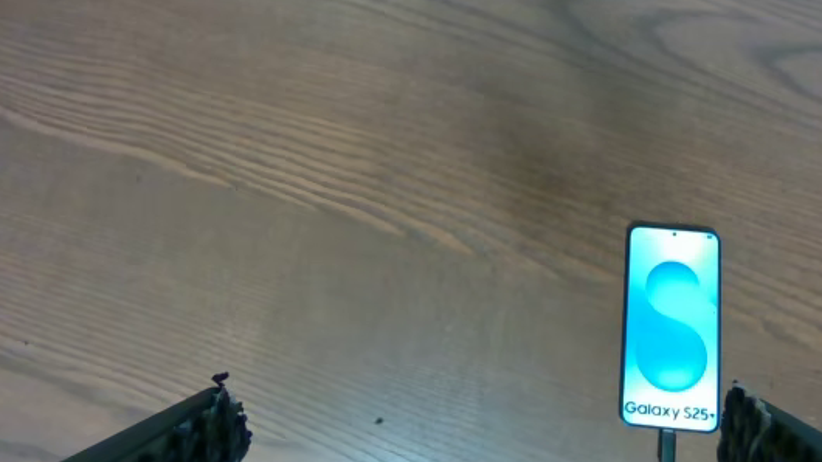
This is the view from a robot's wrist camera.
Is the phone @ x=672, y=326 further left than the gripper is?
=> no
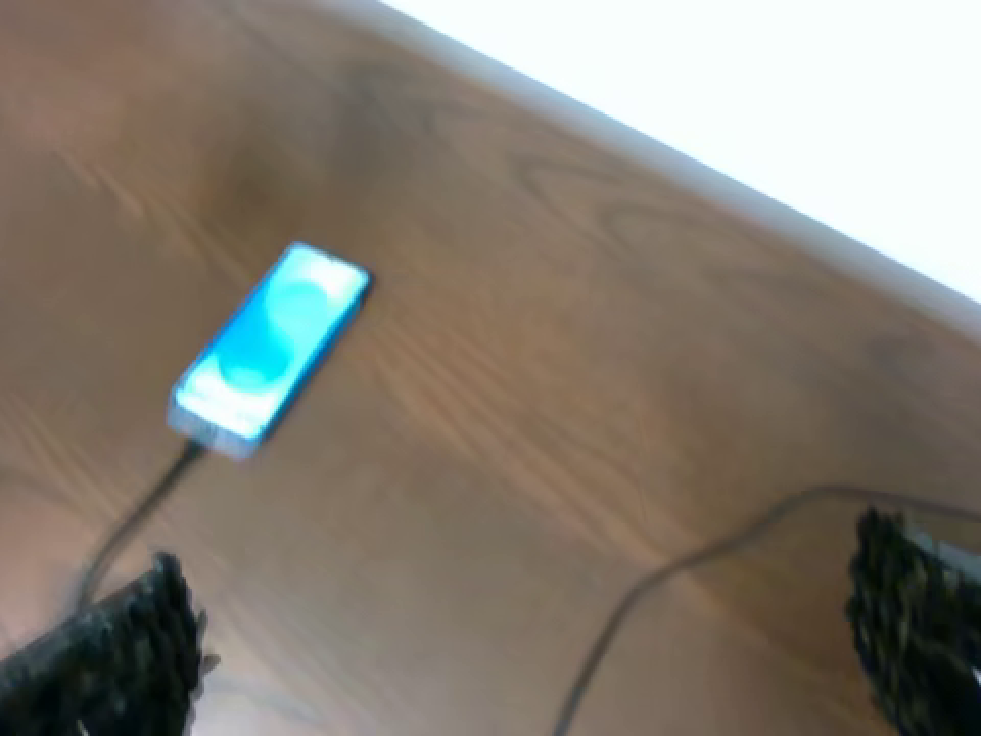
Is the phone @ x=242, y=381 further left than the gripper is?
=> yes
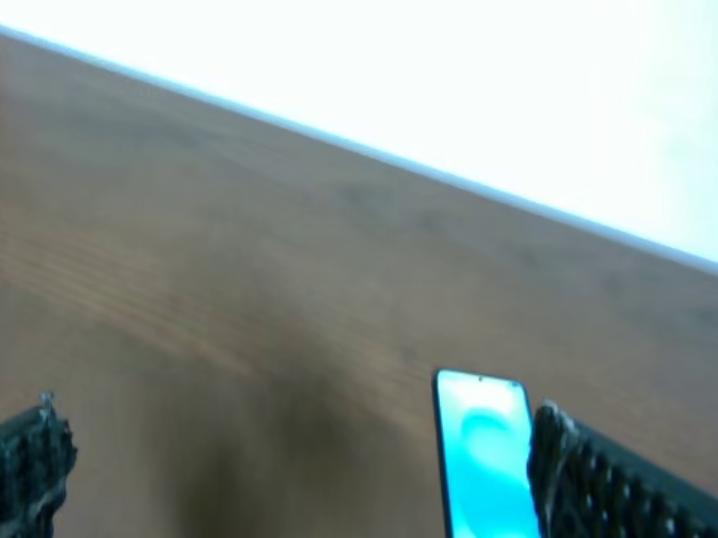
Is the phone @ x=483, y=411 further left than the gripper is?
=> no
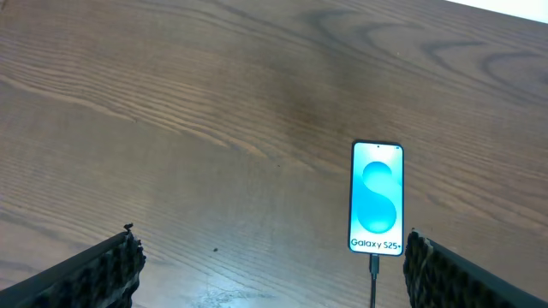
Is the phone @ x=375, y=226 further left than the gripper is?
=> no
